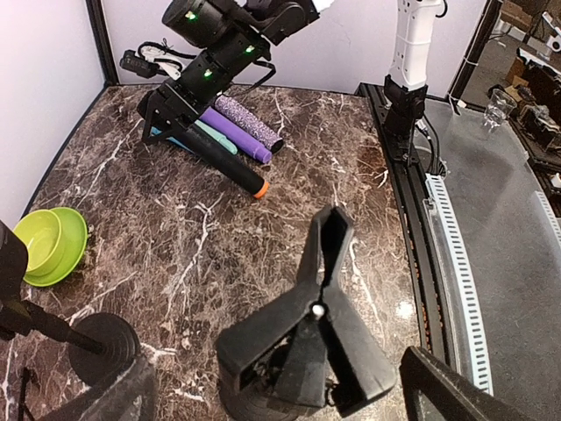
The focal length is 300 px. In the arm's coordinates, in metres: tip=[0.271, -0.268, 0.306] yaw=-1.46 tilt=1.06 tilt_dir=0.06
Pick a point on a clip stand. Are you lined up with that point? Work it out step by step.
Clip stand: pixel (287, 385)
Going straight down, the gripper lands at: (280, 371)
Error right in the image ≈ -0.001 m
Error up in the image ≈ -0.006 m
Image right, in the arm's axes = (cos(yaw), sin(yaw)) = (cos(-1.46), sin(-1.46)) = (0.111, -0.994)
Image up, in the arm's axes = (-sin(yaw), cos(yaw)) = (0.994, 0.111)
Move = error right * image right + error up * image up = -0.001 * (0.111, -0.994) + (-0.006) * (0.994, 0.111) = (-0.006, 0.000) m
Goal = tip + move = (0.271, -0.268) + (-0.006, 0.000) = (0.265, -0.268) m
Distance to move = sqrt((-0.006)^2 + 0.000^2) = 0.006 m
Lined up (within 0.02 m)? 0.006 < 0.02, so yes
